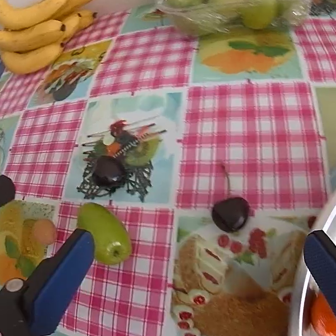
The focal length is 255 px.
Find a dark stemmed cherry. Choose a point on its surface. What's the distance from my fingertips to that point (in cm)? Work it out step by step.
Where the fingertips would meet: at (198, 226), depth ≈ 12.9 cm
Dark stemmed cherry: at (230, 213), depth ≈ 17.4 cm
Ahead = object depth − fingertip depth = 17.4 − 12.9 = 4.5 cm
Right of the fingertips ≈ 2.3 cm
Down from the fingertips ≈ 0.3 cm
Total distance = √(ahead² + right² + down²) = √(4.5² + 2.3² + 0.3²) = 5.1 cm
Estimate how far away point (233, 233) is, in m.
0.186
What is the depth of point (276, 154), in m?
0.207
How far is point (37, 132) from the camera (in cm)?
28.2
